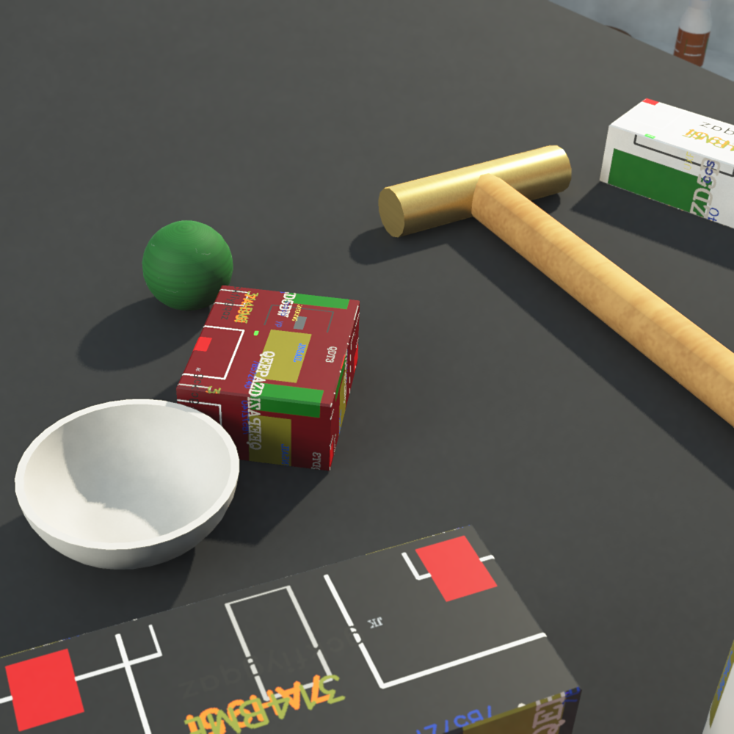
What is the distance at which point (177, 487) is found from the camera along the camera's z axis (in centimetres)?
46.4

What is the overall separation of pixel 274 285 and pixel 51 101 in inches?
9.96

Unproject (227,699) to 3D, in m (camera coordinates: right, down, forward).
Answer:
(-0.038, 0.090, 0.318)

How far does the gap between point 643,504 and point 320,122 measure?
36.2cm

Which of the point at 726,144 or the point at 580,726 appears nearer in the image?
the point at 580,726

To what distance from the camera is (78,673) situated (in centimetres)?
32.3

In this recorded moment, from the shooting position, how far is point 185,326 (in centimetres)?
55.7

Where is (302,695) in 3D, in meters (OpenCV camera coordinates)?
(-0.018, 0.089, 0.320)

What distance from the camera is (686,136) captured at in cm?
65.3

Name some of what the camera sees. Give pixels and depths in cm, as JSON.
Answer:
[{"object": "ball", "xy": [186, 265], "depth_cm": 53.8}, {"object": "box", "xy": [275, 373], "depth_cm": 47.4}]

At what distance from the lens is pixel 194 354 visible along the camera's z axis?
481 mm

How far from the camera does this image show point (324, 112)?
0.745m

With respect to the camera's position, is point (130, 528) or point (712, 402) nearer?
point (130, 528)

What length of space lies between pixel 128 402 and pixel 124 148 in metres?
0.277

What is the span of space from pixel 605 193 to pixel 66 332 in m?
0.316

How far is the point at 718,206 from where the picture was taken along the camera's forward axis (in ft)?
2.118

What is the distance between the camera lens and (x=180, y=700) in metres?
0.317
